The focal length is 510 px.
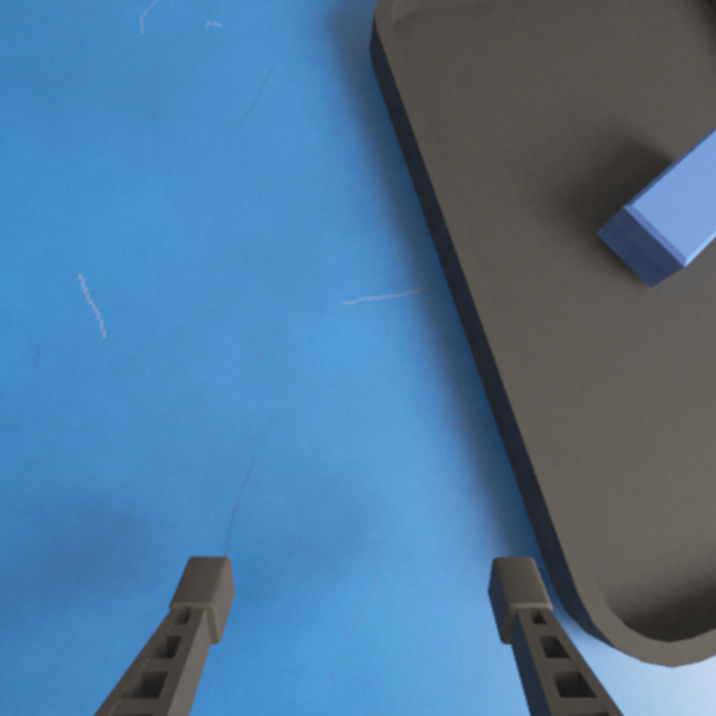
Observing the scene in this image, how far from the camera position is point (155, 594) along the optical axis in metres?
0.139

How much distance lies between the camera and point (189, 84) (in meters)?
0.186

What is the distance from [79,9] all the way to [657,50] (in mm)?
226

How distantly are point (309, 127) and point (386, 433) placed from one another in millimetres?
114

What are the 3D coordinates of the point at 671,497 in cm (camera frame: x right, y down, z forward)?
(9.9, 4.4, 15.7)

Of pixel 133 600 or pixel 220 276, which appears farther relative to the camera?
pixel 220 276

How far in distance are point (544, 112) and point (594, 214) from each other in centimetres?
4.5

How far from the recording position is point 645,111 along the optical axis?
199mm

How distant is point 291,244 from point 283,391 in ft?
0.166

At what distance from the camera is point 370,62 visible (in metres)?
0.196

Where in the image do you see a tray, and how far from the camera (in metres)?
(591, 341), 0.169 metres

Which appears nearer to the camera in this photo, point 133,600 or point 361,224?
point 133,600

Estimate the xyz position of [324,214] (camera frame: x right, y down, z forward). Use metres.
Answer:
(-0.011, -0.050, 0.176)

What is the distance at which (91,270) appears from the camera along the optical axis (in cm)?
16.3

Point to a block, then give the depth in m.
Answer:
(683, 208), 0.164 m

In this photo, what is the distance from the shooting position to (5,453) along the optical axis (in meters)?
0.146

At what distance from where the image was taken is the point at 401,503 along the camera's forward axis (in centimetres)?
15.2

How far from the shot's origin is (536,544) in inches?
5.99

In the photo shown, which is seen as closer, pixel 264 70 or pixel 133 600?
pixel 133 600
